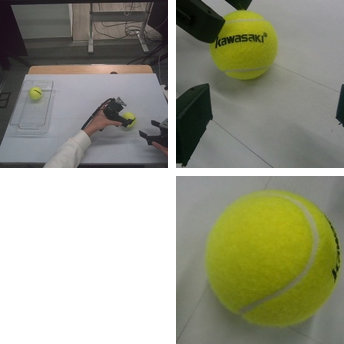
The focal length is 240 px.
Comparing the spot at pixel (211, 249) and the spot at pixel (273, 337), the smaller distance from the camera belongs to the spot at pixel (211, 249).
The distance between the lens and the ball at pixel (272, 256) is 91 millimeters.
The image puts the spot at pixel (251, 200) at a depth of 104 millimeters.
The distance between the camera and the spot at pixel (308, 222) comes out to 98 millimeters.
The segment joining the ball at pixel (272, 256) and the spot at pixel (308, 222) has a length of 22 millimeters.
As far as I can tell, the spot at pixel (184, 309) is 130 millimeters from the camera.
